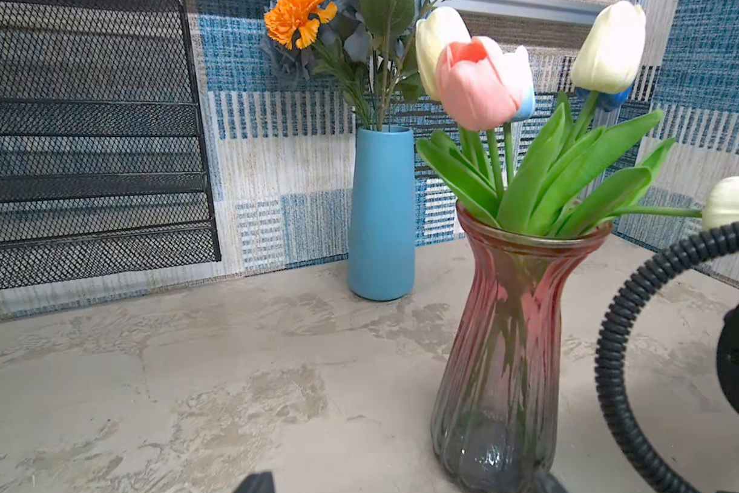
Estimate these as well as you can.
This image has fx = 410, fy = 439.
grip width for the blue vase at (x=382, y=226): 8.3 cm
the blue vase at (x=382, y=226) depth estimate: 53.2 cm
more remote of the red vase at (x=495, y=408) and the stem at (x=491, y=131): the red vase
approx. length of the blue vase at (x=382, y=226): 21.3 cm
